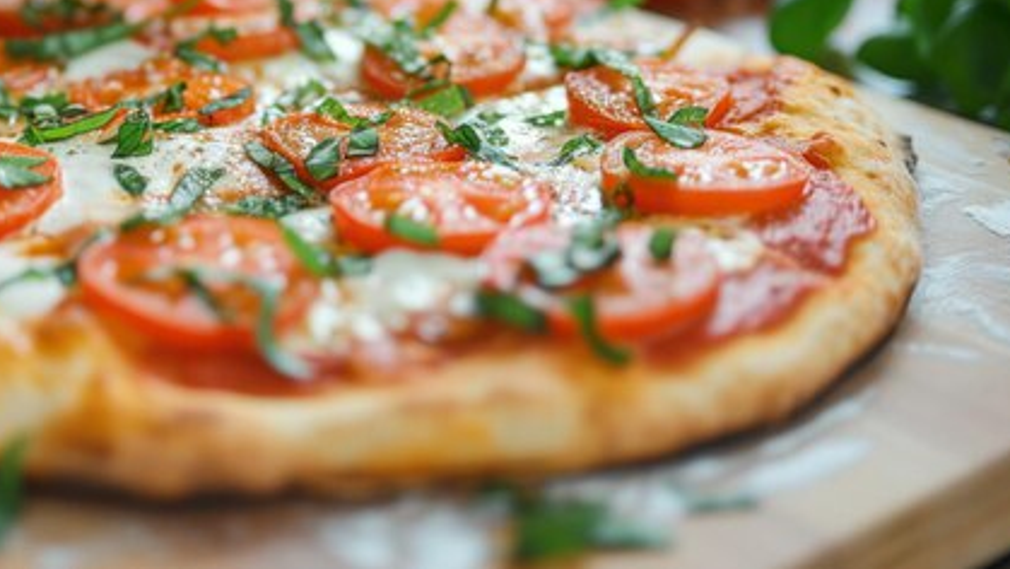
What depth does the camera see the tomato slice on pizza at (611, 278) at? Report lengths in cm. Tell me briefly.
The camera is separated from the tomato slice on pizza at (611, 278) by 55.2 cm.
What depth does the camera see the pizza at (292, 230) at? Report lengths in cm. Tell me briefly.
The camera is separated from the pizza at (292, 230) by 58.3 cm.
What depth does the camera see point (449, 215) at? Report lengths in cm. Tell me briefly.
The camera is separated from point (449, 215) by 58.3 cm.
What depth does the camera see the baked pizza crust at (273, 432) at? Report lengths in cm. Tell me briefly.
The camera is separated from the baked pizza crust at (273, 432) by 51.7 cm.
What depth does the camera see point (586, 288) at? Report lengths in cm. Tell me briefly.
The camera is separated from point (586, 288) by 55.2 cm.
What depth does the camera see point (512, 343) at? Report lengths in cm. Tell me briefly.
The camera is separated from point (512, 343) by 54.4 cm.
